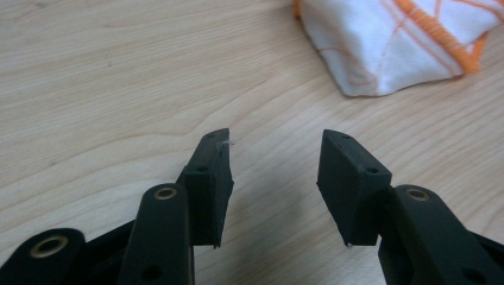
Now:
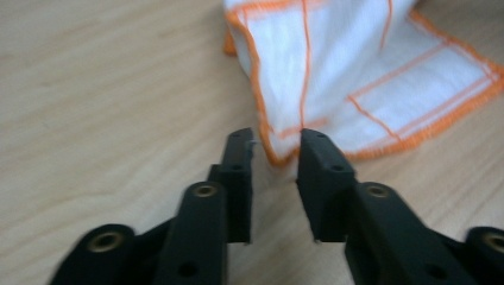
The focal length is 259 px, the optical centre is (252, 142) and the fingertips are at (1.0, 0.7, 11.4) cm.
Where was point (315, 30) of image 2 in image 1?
out of view
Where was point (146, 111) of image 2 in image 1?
[215, 62]
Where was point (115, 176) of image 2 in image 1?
[186, 119]
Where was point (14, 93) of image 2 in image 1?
[76, 31]
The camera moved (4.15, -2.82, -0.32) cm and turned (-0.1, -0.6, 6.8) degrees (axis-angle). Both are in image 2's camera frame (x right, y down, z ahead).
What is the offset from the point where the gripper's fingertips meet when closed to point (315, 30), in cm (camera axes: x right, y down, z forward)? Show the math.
Same point in image 1: out of view, so can't triangulate
Estimated depth ≈ 14.2 cm
Right of the camera = (x - centre x) × depth / focal length = (315 - 252) × 14.2 / 259 = 3.5 cm
Down from the camera = (y - centre y) × depth / focal length = (30 - 142) × 14.2 / 259 = -6.1 cm
From the fingertips = (right, down, depth) - fingertips = (3.5, -6.1, 14.2) - (1.0, 0.7, 11.4) = (2.5, -6.8, 2.8) cm
Between the fingers? no
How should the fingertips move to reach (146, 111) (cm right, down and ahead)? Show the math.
Same point in image 1: (215, 62)
Lens distortion: small
With the camera's turn undone = (215, 62) rotated by (0.1, 0.6, -6.8) degrees = (209, 66)
Parallax in x = 209 - 146 = 63 px
Pixels from centre = 209 - 252 = -43 px
Depth = (focal length × move right - pixels from centre × move ahead) / parallax = (259 × 4.15 - (-43) × (-0.32)) / 63 = (1074.85 - 13.76) / 63 = 1061.09 / 63 = 16.8 cm
Right of the camera = (x - centre x) × depth / focal length = (146 - 252) × 16.8 / 259 = -6.9 cm
Down from the camera = (y - centre y) × depth / focal length = (111 - 142) × 16.8 / 259 = -2.0 cm
From the fingertips = (right, down, depth) - fingertips = (-6.9, -2.0, 16.8) - (1.0, 0.7, 11.4) = (-7.9, -2.7, 5.4) cm
Between the fingers? no
